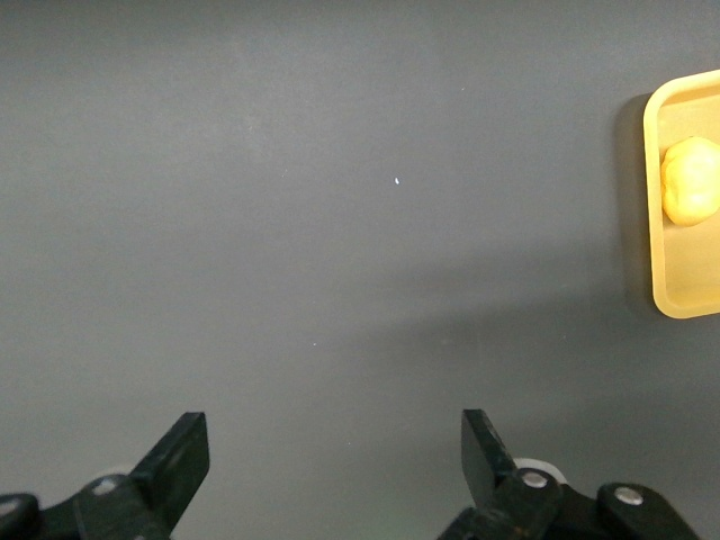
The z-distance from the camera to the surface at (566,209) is 49.6 centimeters.
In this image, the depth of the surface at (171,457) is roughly 12.4 centimeters.
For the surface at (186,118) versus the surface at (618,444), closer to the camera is the surface at (186,118).
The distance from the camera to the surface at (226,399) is 55.1 centimeters.
